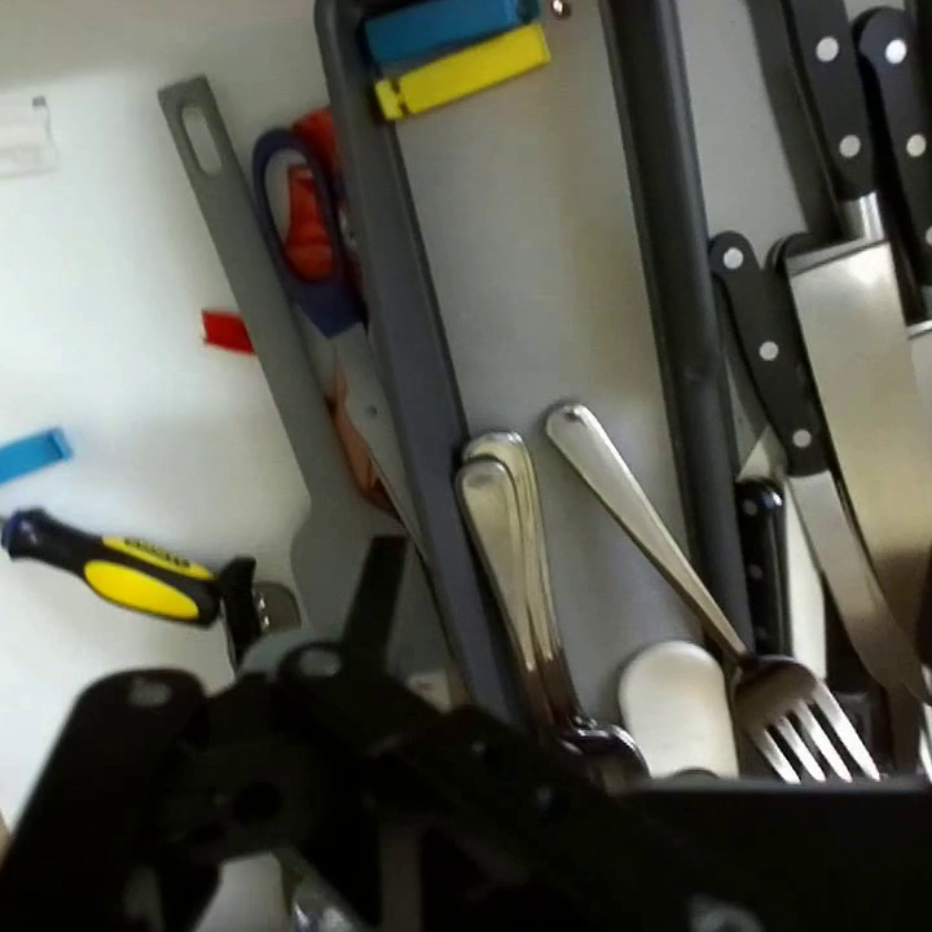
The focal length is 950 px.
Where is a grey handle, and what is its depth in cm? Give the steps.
Location: (576, 431)
Endpoints: (555, 406), (747, 649)
Span in pixels = √((747 - 555)² + (649 - 406)²) = 310 px
Actual span ≈ 13.8 cm
Depth = focal length × actual span / span in pixels = 950 × 13.8 / 310 = 42.3 cm
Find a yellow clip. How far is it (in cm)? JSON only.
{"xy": [513, 53], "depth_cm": 33.7}
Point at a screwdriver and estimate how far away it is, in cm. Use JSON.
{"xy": [140, 577], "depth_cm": 39.9}
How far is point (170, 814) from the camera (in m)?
0.09
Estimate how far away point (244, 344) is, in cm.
38.8
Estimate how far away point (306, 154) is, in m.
0.35
